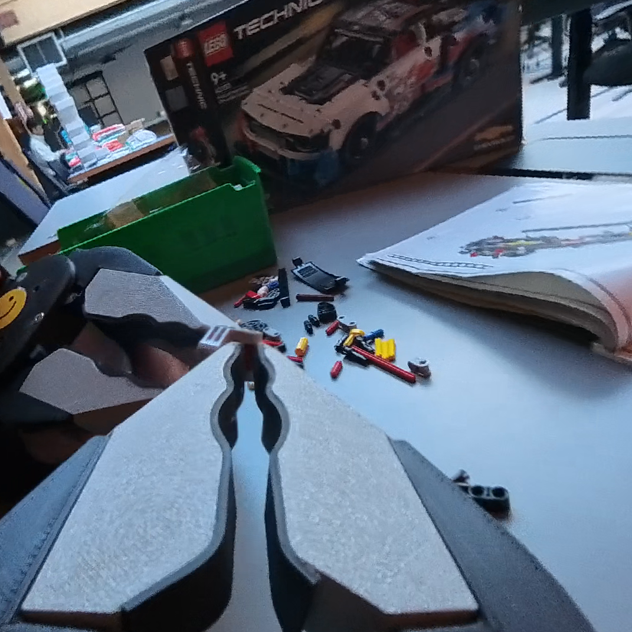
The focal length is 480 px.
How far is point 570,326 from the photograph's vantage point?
310 millimetres

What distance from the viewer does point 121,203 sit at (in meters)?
0.670

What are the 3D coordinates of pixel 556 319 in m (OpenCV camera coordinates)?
(0.134, 0.007, 0.298)

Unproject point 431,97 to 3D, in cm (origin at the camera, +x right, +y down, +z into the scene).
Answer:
(13.8, -26.8, 69.4)

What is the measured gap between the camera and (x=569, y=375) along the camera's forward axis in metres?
0.269

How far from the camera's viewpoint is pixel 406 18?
0.661 metres

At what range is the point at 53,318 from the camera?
8.27 inches

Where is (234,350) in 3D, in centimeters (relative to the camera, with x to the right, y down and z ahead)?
(-2.3, 1.0, 12.5)

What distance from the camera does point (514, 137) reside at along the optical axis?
0.700m

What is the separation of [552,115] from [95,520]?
393.9cm

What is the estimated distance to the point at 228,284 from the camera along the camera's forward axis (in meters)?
0.557

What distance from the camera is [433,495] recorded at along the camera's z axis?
82 millimetres

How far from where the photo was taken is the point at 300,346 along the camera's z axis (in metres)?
0.366
